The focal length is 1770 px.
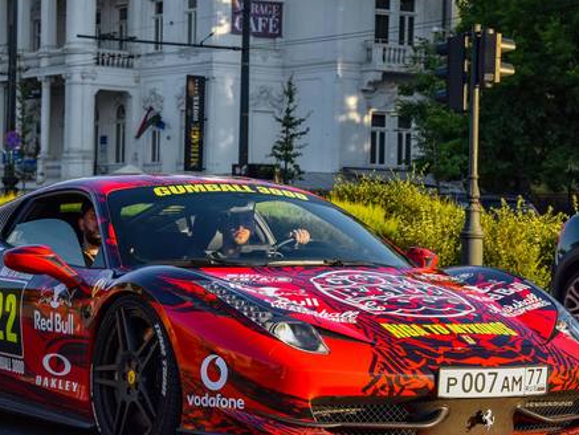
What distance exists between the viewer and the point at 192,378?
7.37 metres

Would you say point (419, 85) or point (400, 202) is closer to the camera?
point (400, 202)

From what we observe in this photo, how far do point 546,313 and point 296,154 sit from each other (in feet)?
168

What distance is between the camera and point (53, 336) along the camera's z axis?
8.37 m

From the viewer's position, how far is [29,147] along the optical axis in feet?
245

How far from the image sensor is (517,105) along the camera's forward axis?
173 feet

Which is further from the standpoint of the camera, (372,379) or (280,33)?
(280,33)

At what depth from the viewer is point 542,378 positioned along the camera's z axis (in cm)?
750

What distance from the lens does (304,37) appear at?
66.3 meters

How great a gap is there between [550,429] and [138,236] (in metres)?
2.19

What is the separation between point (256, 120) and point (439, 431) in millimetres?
59631

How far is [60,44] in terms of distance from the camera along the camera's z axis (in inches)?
2989

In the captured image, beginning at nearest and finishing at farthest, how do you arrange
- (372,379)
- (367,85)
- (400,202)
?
(372,379), (400,202), (367,85)

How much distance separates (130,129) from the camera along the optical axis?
70.4 meters

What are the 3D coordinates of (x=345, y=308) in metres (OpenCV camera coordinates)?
(0.24, 0.39, 7.55)

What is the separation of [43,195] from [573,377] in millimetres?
3187

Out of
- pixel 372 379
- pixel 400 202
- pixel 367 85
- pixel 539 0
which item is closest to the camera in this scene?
pixel 372 379

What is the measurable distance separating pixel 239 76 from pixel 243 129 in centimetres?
1462

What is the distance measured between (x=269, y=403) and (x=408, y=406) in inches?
22.7

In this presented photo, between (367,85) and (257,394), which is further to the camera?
(367,85)

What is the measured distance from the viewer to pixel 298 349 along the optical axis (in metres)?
7.18

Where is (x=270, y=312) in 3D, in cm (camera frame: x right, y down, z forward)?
(-8, 40, 738)

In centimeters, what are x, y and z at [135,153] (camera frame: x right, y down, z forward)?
(-609, -255, 6998)
